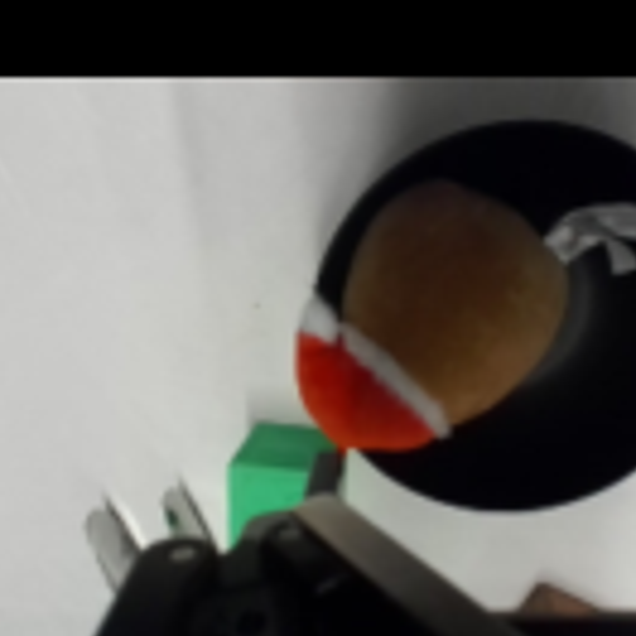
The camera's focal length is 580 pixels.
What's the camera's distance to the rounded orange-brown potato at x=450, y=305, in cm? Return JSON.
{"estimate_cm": 21.5}

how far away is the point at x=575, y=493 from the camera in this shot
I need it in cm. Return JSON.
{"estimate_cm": 25.5}

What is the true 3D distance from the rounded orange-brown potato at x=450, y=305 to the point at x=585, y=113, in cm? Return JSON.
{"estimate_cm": 13.3}

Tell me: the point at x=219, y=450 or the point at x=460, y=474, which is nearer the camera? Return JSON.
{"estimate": "point at x=460, y=474"}

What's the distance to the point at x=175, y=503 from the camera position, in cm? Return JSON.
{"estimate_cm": 35.0}

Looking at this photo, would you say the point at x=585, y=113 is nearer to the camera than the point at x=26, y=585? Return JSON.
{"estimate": true}

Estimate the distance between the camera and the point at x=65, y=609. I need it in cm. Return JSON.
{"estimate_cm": 40.4}

